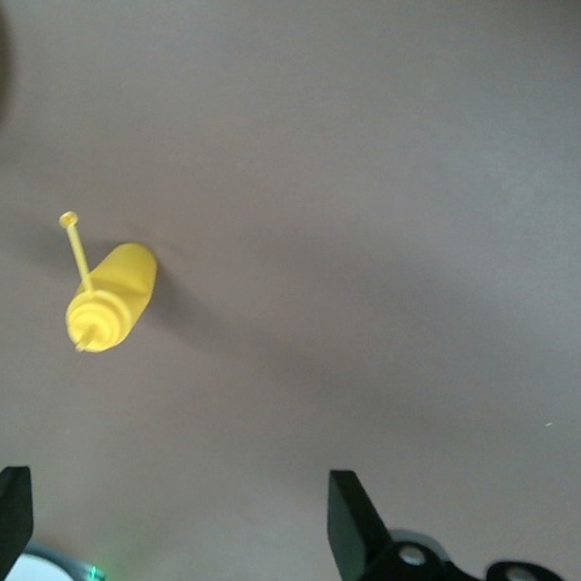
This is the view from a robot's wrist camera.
fingertip move to the yellow squeeze bottle @ (x=114, y=293): Left 2.6 inches, up 1.4 inches and forward 9.1 inches.
